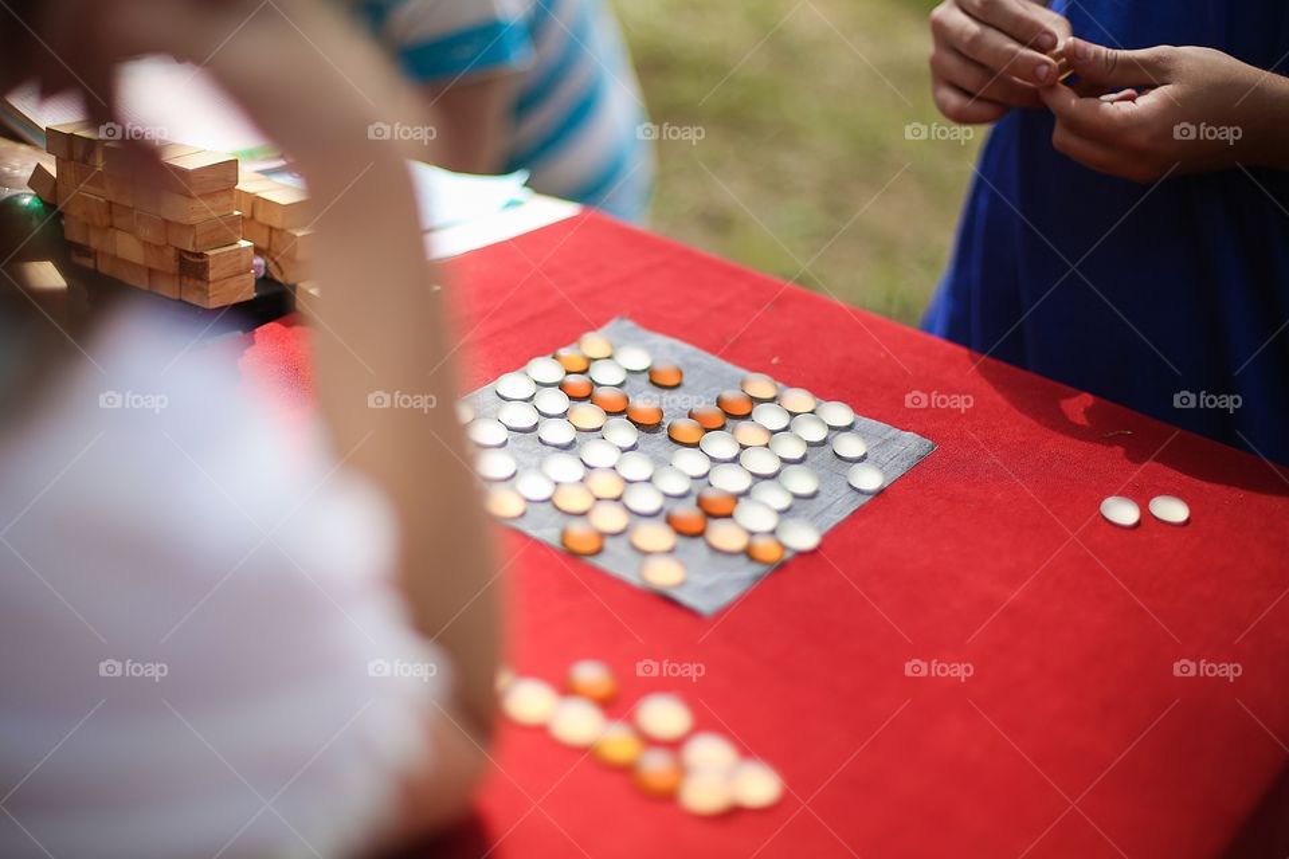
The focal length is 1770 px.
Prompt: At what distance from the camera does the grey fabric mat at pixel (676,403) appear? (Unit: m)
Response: about 1.423 m

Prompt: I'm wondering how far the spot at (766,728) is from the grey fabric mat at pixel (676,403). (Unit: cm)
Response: about 36.2 cm

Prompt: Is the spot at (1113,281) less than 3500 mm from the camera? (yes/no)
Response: yes

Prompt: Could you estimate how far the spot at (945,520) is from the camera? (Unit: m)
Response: about 1.312 m

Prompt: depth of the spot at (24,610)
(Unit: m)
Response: about 1.073 m

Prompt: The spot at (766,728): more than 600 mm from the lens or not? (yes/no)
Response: yes

